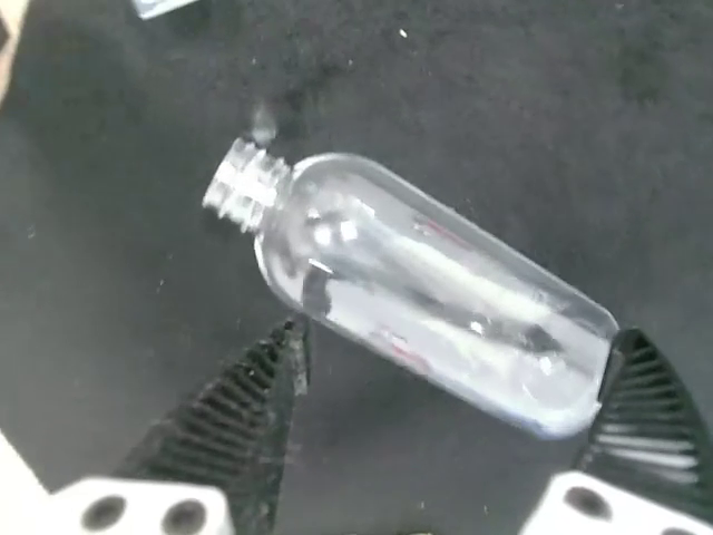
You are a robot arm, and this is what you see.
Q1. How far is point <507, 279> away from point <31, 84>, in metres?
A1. 0.126

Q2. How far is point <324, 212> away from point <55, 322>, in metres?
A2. 0.096

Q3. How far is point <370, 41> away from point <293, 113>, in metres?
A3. 0.025

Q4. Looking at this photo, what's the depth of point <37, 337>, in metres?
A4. 0.157

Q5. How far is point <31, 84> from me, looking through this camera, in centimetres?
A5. 12.1

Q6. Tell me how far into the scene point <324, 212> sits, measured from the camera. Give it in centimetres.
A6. 12.0

